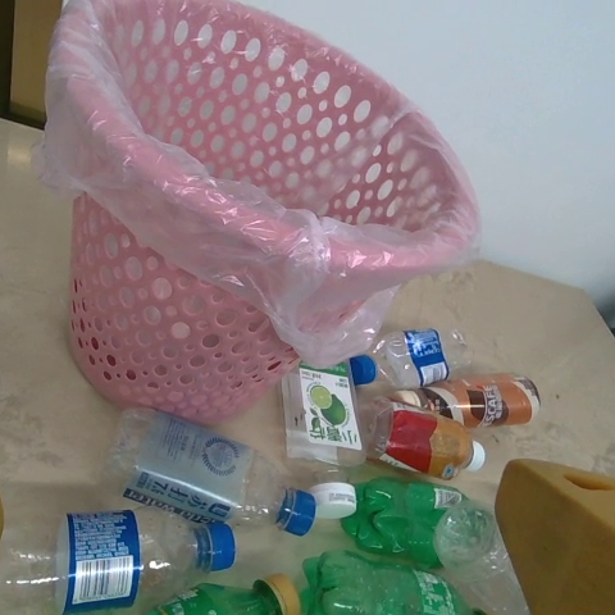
<question>Is the strip of image to the left of the brown bottle at (491, 400) wider than the strip to its right?
[A] yes
[B] no</question>
<answer>[A] yes</answer>
<question>If the photo were rotated a quarter turn counterclockwise, would the brown bottle at (491, 400) end up nearer the bottom or top?
[A] top
[B] bottom</question>
<answer>[A] top</answer>
<question>Would it be accurate to say the brown bottle at (491, 400) is farther from the camera than the green bottle at (274, 596)?
[A] no
[B] yes</question>
<answer>[B] yes</answer>
